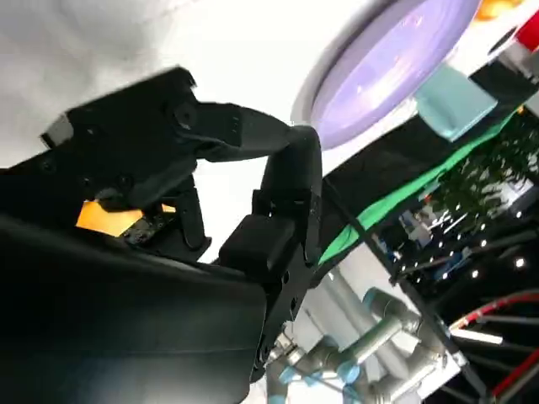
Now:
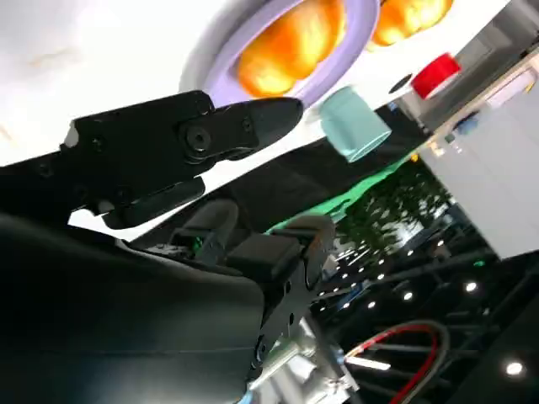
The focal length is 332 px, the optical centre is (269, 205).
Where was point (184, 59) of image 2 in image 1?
[300, 88]
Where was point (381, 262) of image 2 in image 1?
[482, 227]
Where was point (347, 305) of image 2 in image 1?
[446, 275]
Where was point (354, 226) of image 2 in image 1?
[448, 193]
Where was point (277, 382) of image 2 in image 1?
[382, 357]
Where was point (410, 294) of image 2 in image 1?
[522, 260]
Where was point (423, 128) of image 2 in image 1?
[530, 78]
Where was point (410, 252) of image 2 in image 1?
[519, 214]
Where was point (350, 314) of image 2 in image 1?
[451, 285]
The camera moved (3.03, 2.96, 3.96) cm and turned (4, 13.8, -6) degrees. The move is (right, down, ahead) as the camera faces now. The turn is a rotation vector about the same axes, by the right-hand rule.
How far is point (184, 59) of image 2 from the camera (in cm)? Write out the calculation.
Match in image 1: (300, 88)
Lens distortion: small
Without the rotation = (300, 88) rotated by (-4, -13.8, 6) degrees = (231, 113)
Parallax in y = 113 − 59 = 54 px
Pixels from centre = 113 − 205 = -92 px
Depth = (focal length × move down − pixels from centre × move ahead) / parallax = (332 × 2.96 − (-92) × 3.96) / 54 = (982.72 − (-364.32)) / 54 = 1347.04 / 54 = 24.9 cm
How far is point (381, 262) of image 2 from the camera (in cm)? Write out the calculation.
Match in image 1: (482, 227)
Lens distortion: small
Without the rotation = (482, 227) rotated by (-4, -13.8, 6) degrees = (380, 263)
Parallax in x = 380 − 381 = -1 px, too small to triangulate
Depth ≈ 505.0 cm
